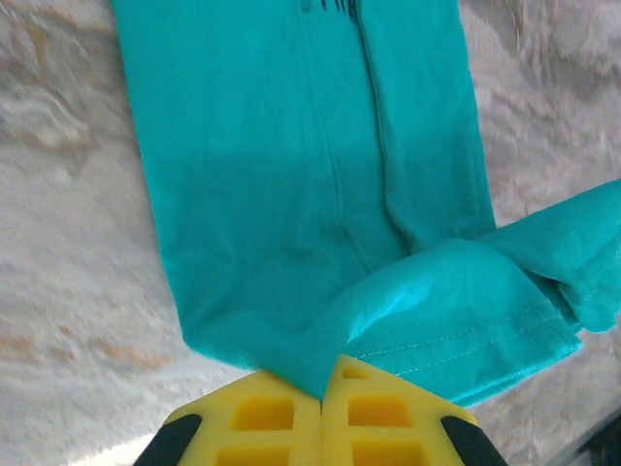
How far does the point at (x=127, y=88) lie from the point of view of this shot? 16.5 cm
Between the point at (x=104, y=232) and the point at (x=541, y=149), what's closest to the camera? the point at (x=104, y=232)
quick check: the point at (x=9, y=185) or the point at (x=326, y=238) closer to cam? the point at (x=9, y=185)
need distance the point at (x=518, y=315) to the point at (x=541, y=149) 23.6 cm
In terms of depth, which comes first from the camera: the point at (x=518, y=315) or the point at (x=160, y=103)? the point at (x=518, y=315)
